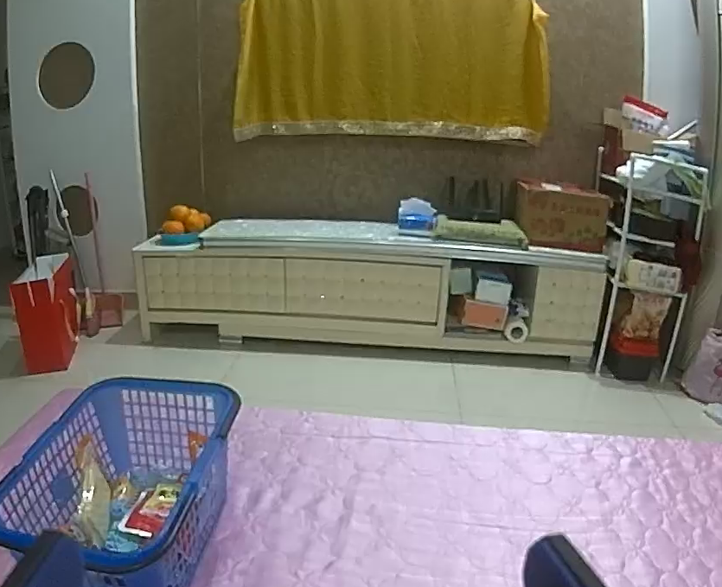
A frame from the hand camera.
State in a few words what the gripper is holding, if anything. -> Nothing; it looks empty.
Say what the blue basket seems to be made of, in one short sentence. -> The blue basket seems to be made of plastic.
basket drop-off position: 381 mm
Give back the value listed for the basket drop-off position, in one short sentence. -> The basket drop-off position is listed as 381 mm.
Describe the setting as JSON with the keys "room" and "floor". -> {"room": "living room", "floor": "light tiles"}
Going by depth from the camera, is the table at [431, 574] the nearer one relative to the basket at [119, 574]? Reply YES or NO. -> NO
